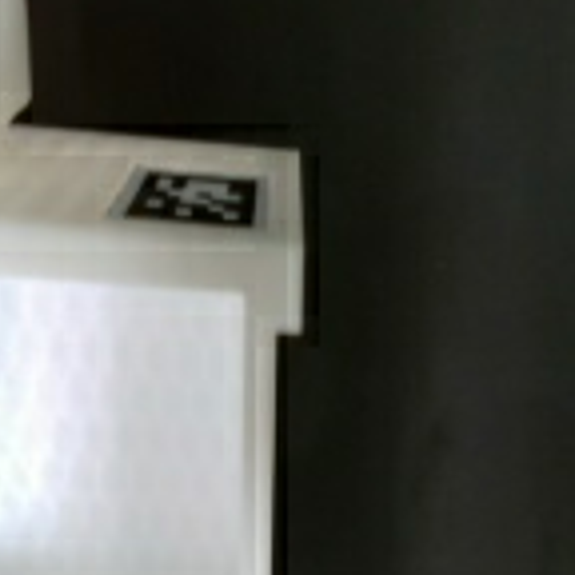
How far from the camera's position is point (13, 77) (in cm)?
10.6

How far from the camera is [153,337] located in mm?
139

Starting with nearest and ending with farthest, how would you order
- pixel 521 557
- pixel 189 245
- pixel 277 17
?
pixel 189 245 < pixel 277 17 < pixel 521 557

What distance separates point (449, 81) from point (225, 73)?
4.6 cm

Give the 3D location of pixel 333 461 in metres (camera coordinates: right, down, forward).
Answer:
(0.011, 0.022, 0.144)

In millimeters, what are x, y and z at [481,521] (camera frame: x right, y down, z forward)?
(45, 31, 146)

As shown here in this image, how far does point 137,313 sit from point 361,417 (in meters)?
0.051

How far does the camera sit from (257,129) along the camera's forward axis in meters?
0.132

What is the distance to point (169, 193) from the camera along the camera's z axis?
0.351ft

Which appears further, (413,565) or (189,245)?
(413,565)

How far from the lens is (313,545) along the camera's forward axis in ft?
0.484

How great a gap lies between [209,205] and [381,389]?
5.4cm

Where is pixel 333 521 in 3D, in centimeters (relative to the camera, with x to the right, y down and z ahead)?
(1.1, 3.1, 14.6)

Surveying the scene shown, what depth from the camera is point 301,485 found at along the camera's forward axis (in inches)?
5.70

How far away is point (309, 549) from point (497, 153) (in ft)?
0.214

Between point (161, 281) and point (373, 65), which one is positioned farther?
point (373, 65)

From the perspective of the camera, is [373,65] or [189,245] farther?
[373,65]

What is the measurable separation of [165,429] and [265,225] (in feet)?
0.182

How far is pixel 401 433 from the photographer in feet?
0.468

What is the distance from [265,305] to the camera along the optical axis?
9.2 cm

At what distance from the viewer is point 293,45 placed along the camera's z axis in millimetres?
129

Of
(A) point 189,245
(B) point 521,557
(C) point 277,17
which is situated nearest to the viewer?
(A) point 189,245
